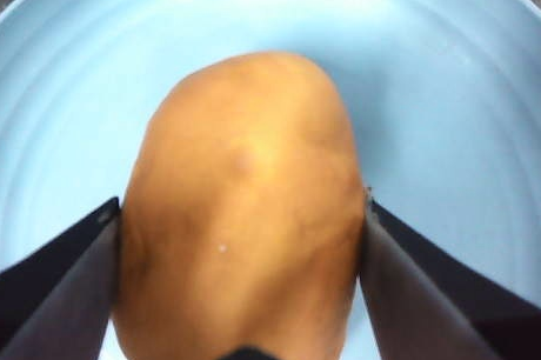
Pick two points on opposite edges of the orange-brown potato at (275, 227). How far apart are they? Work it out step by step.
Actual span ≈ 5.2 cm
Opposite edges: (122, 213), (360, 236)
Span in pixels = √((360 − 122)² + (236 − 213)²) = 239 px
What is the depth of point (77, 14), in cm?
16.4
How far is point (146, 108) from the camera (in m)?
0.17
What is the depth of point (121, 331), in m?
0.11
